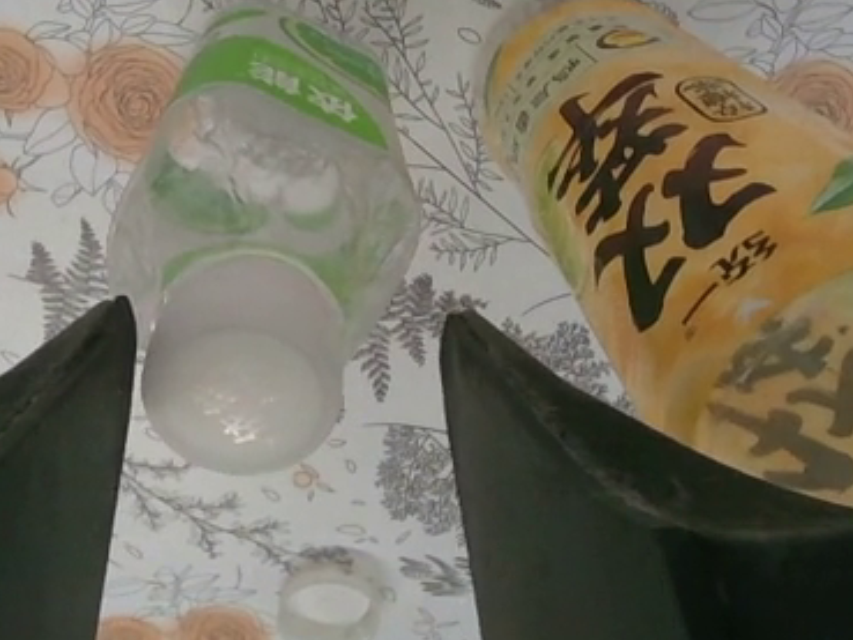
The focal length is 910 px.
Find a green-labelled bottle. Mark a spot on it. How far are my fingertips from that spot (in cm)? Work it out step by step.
Where the fingertips would meet: at (287, 323), depth ≈ 14.9 cm
Green-labelled bottle: at (260, 188), depth ≈ 16.0 cm
Forward = object depth - fingertip depth = 16.0 - 14.9 = 1.1 cm
Right of the fingertips ≈ -0.5 cm
Down from the fingertips ≈ -2.2 cm
Straight-line distance = √(forward² + right² + down²) = √(1.1² + (-0.5)² + (-2.2)²) = 2.5 cm
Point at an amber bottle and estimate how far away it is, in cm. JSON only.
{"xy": [710, 257], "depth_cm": 13.8}
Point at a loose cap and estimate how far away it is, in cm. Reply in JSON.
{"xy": [334, 599], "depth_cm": 37.6}
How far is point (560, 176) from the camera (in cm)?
19.6
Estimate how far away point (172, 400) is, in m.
0.137
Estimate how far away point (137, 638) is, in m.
0.385
